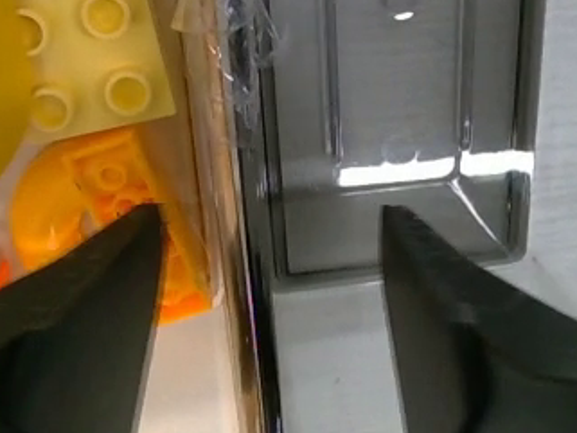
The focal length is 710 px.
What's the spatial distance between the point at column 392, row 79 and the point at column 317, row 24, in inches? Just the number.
0.9
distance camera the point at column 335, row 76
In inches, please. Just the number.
6.3
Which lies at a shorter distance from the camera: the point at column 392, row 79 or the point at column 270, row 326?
point at column 392, row 79
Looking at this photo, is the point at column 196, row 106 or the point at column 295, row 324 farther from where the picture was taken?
point at column 295, row 324
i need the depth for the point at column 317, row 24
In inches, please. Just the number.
6.0
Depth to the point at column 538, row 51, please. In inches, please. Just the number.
6.4
